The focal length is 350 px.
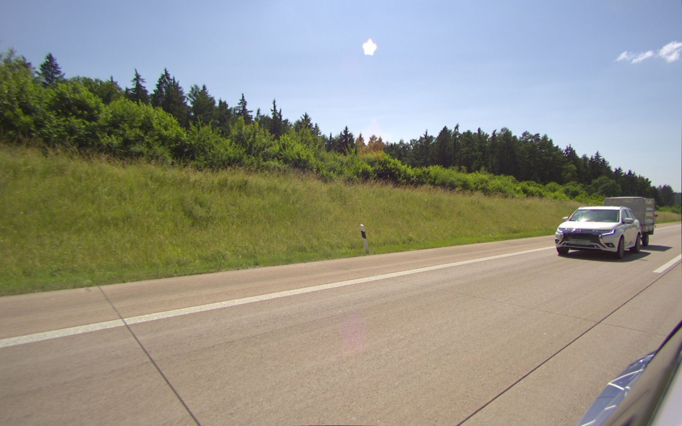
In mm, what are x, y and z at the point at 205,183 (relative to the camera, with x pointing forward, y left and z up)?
(15593, 5771, 1106)

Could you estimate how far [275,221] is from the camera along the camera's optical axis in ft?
48.1

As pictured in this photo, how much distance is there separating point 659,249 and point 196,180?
1878cm

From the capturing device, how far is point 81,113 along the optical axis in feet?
53.4

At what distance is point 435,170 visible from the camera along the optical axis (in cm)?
3305

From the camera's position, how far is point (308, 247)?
13.1 m

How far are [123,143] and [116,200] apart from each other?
627 cm

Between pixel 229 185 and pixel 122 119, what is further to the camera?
pixel 122 119

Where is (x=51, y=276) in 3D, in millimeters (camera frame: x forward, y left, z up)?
(7865, 6355, -1444)

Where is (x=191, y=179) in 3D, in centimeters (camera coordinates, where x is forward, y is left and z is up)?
(1531, 629, 121)

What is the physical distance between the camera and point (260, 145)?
75.6ft

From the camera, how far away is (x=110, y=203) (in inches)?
455

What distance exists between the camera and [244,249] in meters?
12.0

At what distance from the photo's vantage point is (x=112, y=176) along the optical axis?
517 inches

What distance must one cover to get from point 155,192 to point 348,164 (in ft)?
51.9

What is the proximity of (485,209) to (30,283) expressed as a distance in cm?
2769

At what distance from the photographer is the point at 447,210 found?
2368 centimetres

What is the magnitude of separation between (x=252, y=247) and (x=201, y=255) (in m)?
1.66

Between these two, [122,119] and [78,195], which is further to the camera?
[122,119]

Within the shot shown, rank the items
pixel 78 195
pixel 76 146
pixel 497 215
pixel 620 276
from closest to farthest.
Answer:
pixel 620 276 → pixel 78 195 → pixel 76 146 → pixel 497 215

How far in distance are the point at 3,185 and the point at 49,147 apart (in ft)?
16.6

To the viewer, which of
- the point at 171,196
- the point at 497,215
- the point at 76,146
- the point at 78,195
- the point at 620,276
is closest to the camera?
the point at 620,276
